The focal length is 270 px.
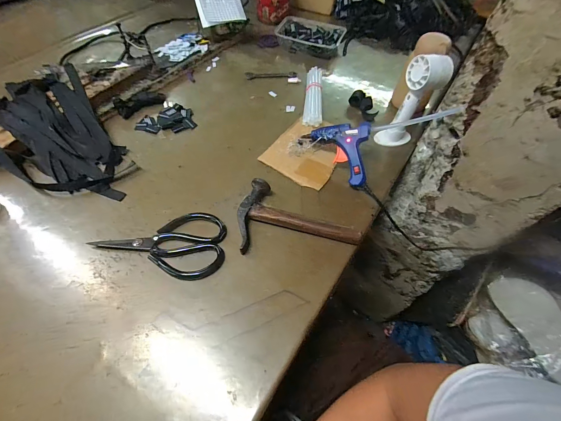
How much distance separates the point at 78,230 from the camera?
41.0 cm

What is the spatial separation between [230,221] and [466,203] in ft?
1.29

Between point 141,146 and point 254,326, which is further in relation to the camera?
point 141,146

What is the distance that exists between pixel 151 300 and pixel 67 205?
0.22m

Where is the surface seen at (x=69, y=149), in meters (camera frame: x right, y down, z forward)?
(-0.361, -0.105, 0.470)

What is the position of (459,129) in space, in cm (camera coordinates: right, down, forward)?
(25.5, -11.6, 39.2)

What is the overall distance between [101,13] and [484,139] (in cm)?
142.2

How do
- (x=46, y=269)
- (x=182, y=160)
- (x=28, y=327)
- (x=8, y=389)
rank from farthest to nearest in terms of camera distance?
(x=182, y=160)
(x=46, y=269)
(x=28, y=327)
(x=8, y=389)

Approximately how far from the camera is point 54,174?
1.444ft

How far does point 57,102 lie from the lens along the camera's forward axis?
19.79 inches

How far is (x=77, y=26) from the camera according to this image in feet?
3.46

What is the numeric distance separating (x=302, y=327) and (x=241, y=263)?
120 millimetres

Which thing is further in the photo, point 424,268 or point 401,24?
point 401,24

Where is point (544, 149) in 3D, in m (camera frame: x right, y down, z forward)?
(0.333, -0.077, 0.347)

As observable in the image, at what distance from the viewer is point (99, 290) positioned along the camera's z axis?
36.3 centimetres

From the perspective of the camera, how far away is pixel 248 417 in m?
0.30

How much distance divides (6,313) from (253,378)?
0.32 metres

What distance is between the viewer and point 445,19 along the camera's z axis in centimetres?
77.2

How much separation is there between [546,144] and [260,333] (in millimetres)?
426

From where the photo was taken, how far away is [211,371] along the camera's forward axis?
32.0 centimetres

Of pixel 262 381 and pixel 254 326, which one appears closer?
pixel 262 381

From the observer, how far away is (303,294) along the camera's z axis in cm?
37.1

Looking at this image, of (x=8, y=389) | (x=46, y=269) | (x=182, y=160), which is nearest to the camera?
(x=8, y=389)
